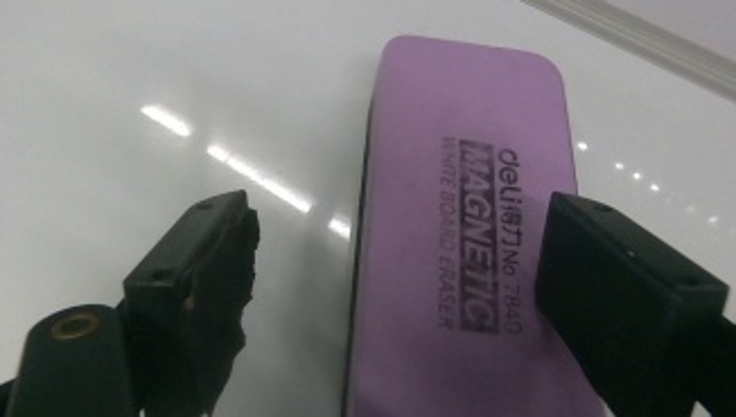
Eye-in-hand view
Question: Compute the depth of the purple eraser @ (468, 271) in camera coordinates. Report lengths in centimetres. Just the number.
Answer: 11.4

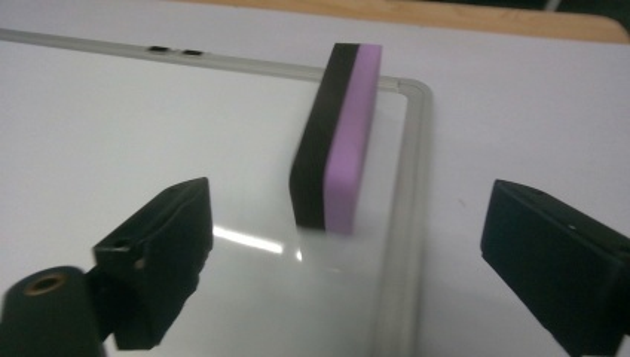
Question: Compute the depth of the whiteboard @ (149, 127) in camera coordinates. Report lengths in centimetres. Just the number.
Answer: 22.7

